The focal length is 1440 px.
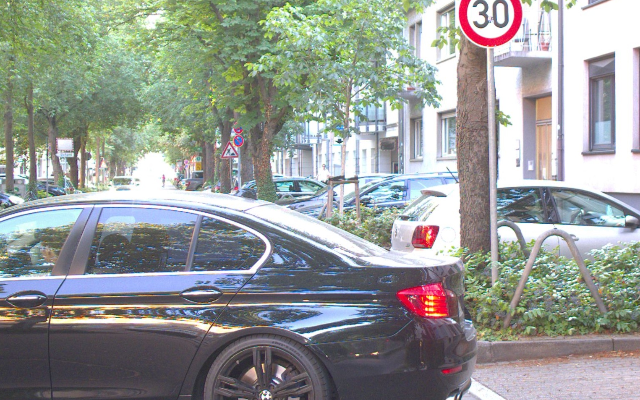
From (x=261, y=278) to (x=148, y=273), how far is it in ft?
2.29

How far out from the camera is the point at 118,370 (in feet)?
25.5

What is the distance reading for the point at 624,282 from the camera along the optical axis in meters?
12.9

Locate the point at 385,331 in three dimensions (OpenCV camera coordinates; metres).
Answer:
(0.35, 0.71, 7.76)

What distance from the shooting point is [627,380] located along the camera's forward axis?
10.8 meters

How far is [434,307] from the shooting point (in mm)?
7645

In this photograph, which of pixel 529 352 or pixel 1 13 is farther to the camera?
pixel 1 13

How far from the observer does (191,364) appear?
25.0 ft

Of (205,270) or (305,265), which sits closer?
(305,265)

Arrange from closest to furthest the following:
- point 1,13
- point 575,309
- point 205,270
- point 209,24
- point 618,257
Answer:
point 205,270 → point 575,309 → point 618,257 → point 1,13 → point 209,24

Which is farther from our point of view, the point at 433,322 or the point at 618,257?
the point at 618,257

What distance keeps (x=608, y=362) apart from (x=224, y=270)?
3837mm

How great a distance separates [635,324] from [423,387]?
5.10 meters

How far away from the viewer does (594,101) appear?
1183 inches

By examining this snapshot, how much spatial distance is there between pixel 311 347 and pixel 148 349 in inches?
35.0

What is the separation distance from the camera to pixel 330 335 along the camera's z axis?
24.7 ft

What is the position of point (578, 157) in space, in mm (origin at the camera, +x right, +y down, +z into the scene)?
(5630, -921, 31213)

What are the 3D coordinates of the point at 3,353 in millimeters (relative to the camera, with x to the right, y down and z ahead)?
(-1736, 835, 7902)

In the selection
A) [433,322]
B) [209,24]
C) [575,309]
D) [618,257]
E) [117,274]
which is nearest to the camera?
[433,322]

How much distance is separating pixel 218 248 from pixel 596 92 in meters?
23.0

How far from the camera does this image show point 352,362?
759 centimetres

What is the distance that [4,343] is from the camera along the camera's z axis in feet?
25.9

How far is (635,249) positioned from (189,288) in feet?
24.3
